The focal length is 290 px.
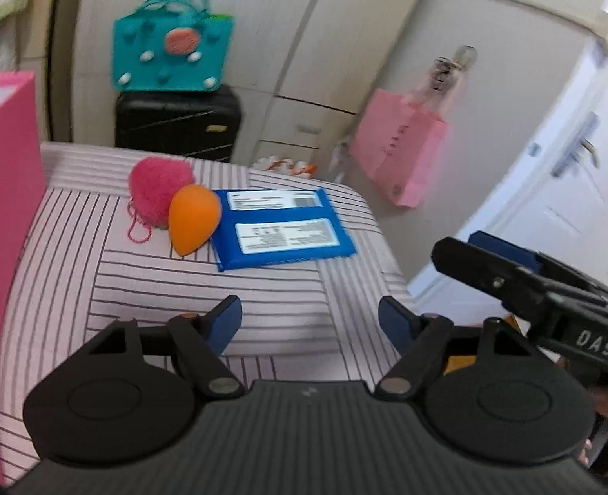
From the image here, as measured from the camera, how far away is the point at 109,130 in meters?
0.770

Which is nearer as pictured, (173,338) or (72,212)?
(173,338)

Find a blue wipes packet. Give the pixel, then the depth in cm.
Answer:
[280, 230], 26.1 cm

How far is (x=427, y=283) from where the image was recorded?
850mm

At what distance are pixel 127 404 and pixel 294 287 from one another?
0.197 m

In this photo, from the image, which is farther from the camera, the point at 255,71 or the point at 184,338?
the point at 255,71

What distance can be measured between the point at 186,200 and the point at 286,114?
910 mm

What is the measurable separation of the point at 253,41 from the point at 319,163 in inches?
21.68

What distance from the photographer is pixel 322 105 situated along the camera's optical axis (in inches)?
39.58

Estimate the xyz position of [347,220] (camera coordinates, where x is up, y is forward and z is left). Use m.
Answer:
(0.031, 0.336, -0.050)

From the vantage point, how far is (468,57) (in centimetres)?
58.5

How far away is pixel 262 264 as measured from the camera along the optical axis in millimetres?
240

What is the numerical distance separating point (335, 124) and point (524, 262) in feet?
3.499

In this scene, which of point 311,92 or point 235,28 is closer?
point 235,28

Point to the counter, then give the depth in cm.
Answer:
(149, 281), 19.3 cm

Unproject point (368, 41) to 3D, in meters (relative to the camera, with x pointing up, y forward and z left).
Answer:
(0.724, 0.830, -0.228)

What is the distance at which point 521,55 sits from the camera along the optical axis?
435 mm

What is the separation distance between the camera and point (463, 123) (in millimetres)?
629

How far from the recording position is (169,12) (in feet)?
1.567
